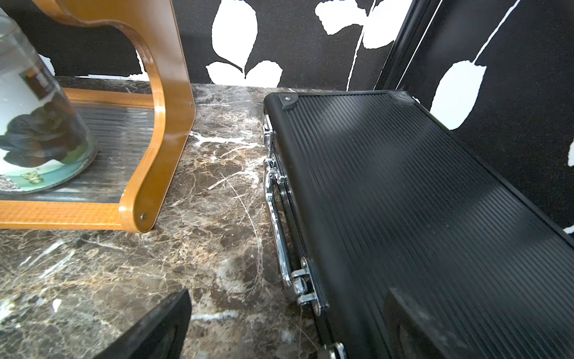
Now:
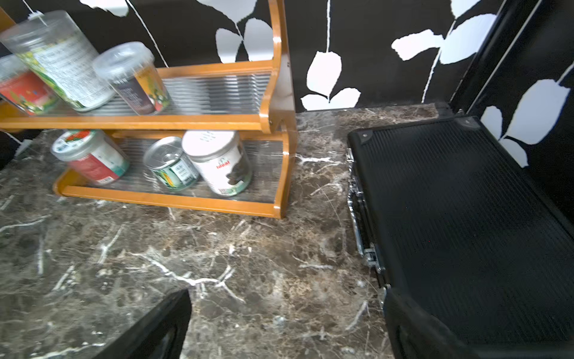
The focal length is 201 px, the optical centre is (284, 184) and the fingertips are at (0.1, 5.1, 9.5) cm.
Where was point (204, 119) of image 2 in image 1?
out of view
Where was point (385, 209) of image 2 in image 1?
[320, 196]
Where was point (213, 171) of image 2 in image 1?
out of view
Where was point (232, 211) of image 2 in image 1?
[28, 225]
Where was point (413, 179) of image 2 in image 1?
[355, 154]
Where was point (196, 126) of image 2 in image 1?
out of view
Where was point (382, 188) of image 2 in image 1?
[315, 165]
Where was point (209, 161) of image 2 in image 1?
out of view
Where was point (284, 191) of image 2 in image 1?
[148, 179]
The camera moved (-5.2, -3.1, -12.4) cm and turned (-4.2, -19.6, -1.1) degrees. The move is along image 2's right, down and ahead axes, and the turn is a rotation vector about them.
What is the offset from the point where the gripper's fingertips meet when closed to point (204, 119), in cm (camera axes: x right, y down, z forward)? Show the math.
Match in image 1: out of view, so can't triangulate
Depth by eye: about 25.9 cm
Right of the camera: about -10.3 cm
Down from the camera: about -7.8 cm
From the fingertips = (right, down, depth) - fingertips = (-10.3, -7.8, 25.9) - (0.1, 5.1, 9.5) = (-10.4, -12.9, 16.4) cm
Between the fingers? no
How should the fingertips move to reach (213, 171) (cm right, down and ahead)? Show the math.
Match in image 1: out of view, so can't triangulate
Depth by eye: about 30.9 cm
Right of the camera: about -11.0 cm
Down from the camera: about -1.8 cm
From the fingertips = (right, down, depth) - fingertips = (-11.0, -1.8, 30.9) - (0.1, 5.1, 9.5) = (-11.1, -6.9, 21.4) cm
Between the fingers? no
